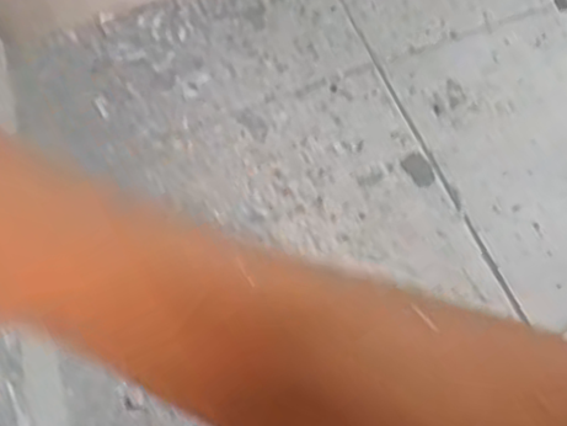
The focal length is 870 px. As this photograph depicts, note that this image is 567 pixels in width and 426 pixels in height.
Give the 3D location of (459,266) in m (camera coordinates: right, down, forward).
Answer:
(0.172, 0.052, 0.834)

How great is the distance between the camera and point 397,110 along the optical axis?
0.96 meters

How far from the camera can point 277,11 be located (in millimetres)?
1092

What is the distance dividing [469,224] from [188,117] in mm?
352

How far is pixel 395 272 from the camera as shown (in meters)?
0.84

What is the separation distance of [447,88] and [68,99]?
437 mm

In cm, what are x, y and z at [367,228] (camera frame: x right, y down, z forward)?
(8.7, 1.5, 88.1)

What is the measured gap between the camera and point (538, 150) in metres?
0.90

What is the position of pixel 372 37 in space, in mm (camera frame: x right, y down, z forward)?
(108, -212, 1036)

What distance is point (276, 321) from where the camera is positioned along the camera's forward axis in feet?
0.77

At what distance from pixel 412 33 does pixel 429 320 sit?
0.82 m

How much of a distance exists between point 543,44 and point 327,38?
0.851ft

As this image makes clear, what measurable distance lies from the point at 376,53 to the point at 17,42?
1.436 feet

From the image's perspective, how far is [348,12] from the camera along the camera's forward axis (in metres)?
1.07

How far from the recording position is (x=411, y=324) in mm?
255

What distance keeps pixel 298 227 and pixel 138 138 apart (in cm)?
22.7

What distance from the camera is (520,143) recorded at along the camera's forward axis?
907 mm

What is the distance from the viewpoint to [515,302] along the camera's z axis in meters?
0.80
